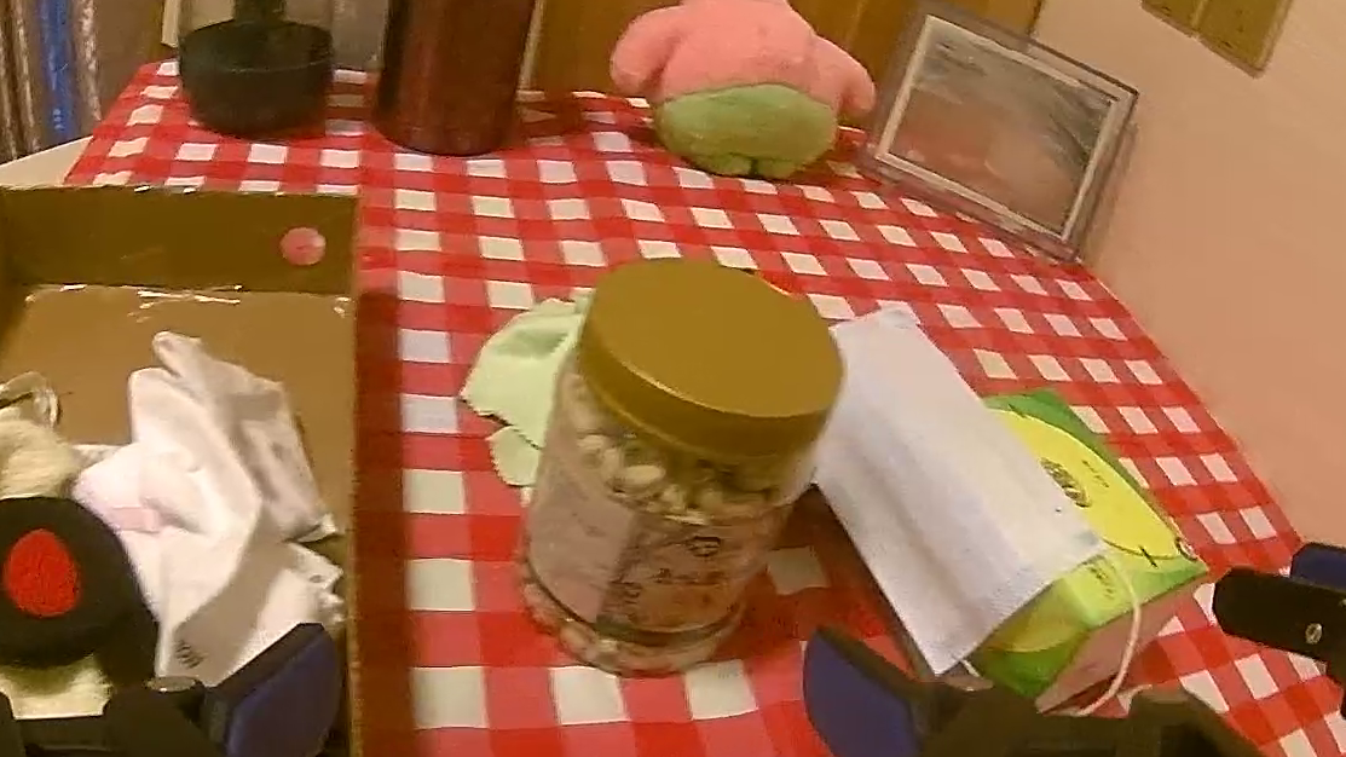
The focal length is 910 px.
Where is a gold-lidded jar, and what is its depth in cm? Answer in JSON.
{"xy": [700, 377], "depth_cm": 28.9}
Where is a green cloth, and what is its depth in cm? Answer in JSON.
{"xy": [512, 382], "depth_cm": 47.7}
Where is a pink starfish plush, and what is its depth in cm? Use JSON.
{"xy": [747, 87], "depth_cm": 66.6}
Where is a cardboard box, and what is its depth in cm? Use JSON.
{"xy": [62, 284], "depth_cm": 46.4}
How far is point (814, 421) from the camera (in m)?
0.291
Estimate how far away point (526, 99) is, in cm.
77.8
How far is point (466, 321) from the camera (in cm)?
52.1
